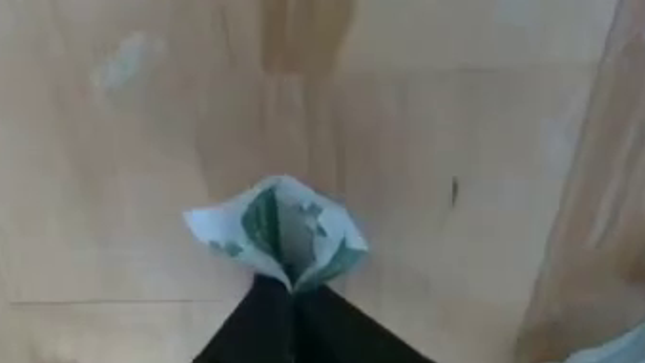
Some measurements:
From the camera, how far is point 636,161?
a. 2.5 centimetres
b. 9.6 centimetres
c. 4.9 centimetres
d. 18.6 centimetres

b. 9.6 centimetres

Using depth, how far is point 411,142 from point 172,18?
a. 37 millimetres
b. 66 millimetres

a. 37 millimetres

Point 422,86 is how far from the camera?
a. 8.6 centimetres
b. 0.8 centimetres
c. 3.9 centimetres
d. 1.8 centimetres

a. 8.6 centimetres

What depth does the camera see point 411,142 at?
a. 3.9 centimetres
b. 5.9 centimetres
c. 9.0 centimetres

c. 9.0 centimetres

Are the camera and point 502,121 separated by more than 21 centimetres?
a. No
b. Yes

a. No

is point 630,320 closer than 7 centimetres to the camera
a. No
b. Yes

a. No

